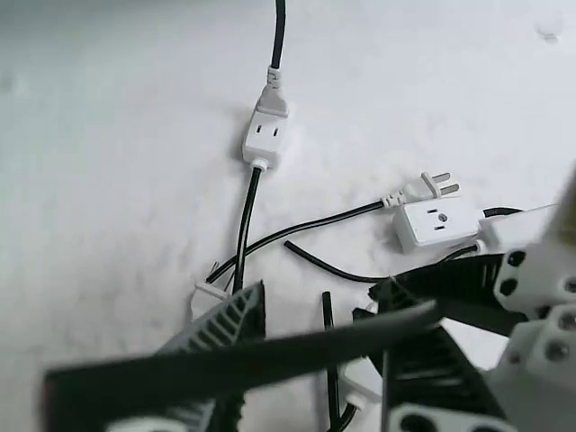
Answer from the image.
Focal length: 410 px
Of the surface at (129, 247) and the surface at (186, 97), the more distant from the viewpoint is the surface at (186, 97).
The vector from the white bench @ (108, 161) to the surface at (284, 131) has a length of 12 centimetres.
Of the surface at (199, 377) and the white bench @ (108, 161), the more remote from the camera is the white bench @ (108, 161).
